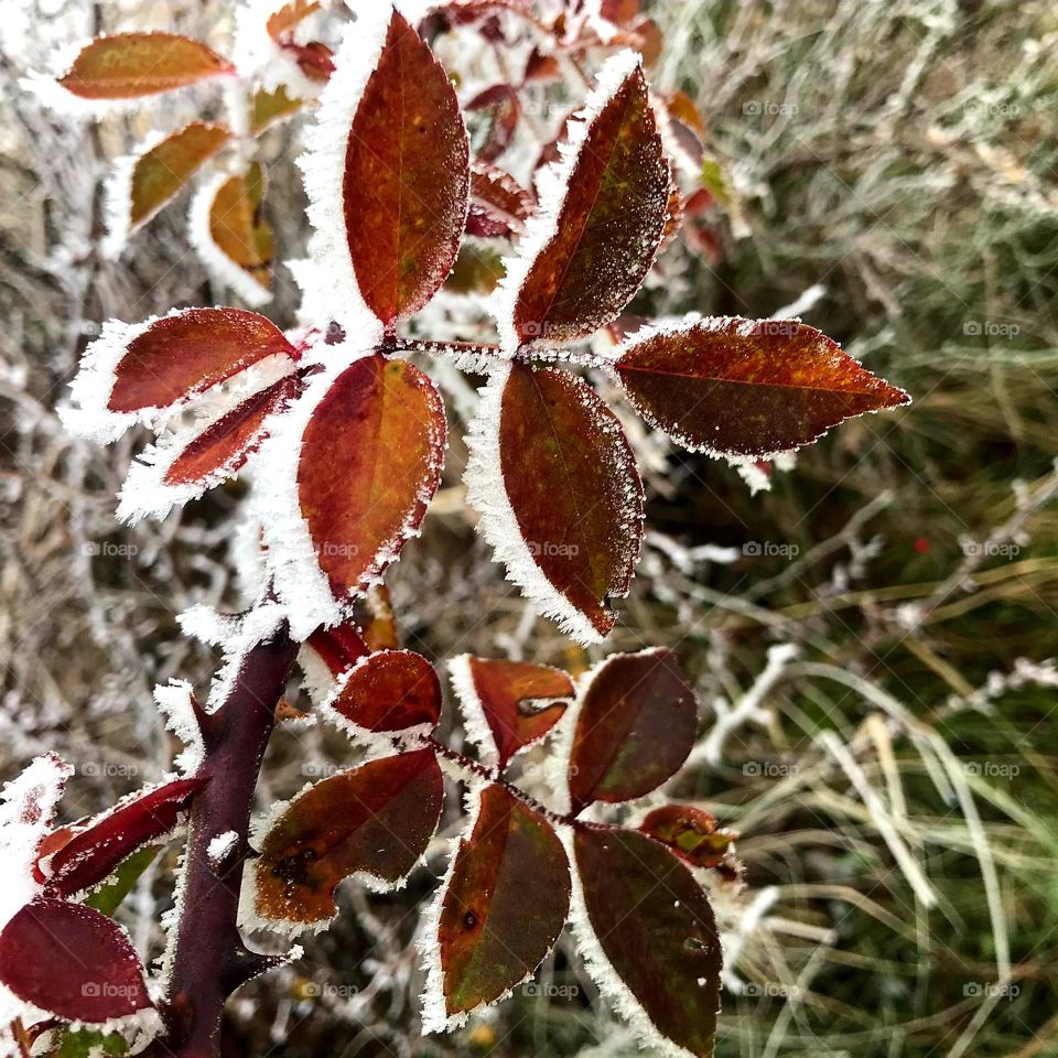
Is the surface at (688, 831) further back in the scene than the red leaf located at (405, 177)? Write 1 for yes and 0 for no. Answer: 1
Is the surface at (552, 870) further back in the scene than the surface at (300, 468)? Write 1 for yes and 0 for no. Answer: 1
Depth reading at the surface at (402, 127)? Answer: 119 millimeters
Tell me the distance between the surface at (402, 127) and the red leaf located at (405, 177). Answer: 5 millimeters
